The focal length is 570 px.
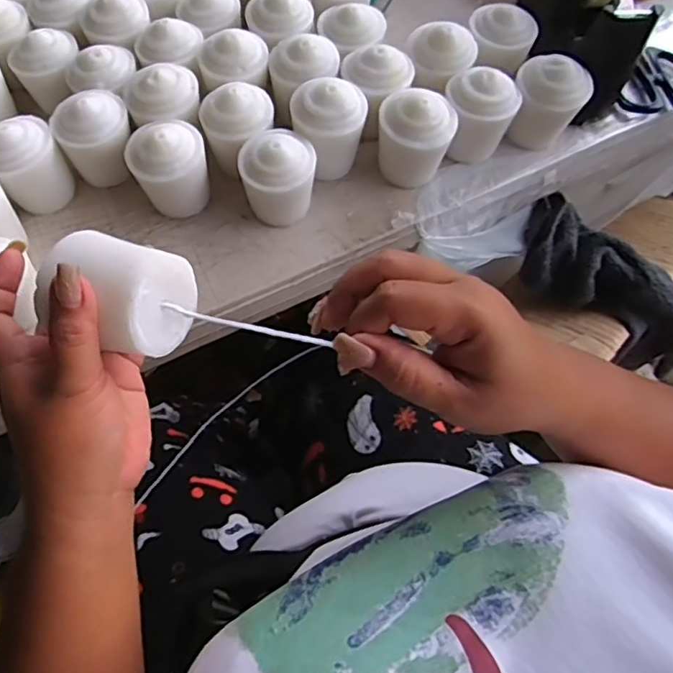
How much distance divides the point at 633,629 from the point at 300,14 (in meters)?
0.464

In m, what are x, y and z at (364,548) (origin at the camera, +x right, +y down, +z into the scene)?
(0.011, 0.098, 0.287)

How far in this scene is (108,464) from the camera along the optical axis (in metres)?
0.265

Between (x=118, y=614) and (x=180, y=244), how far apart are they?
0.263 metres

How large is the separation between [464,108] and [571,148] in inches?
4.93

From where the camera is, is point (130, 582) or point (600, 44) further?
point (600, 44)

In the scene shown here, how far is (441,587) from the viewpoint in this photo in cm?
26.2

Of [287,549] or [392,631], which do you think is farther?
[287,549]

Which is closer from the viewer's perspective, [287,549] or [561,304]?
[287,549]

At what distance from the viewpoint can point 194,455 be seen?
0.572 m

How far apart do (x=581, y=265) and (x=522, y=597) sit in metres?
0.385

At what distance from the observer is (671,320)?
1.792 feet

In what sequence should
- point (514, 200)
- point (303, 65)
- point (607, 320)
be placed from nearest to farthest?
point (303, 65) < point (514, 200) < point (607, 320)

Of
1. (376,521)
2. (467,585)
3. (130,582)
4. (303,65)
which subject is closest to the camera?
(467,585)

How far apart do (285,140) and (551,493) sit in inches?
11.00

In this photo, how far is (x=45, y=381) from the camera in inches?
9.74

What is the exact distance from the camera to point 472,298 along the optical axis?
26.0cm

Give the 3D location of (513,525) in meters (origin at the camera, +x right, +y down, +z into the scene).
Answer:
(0.078, 0.083, 0.276)

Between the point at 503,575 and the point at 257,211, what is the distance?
305 millimetres

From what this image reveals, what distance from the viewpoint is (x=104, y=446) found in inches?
10.26

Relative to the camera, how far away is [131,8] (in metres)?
0.450

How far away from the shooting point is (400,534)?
289 mm

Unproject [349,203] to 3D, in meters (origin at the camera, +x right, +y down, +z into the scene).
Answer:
(0.009, -0.111, 0.465)
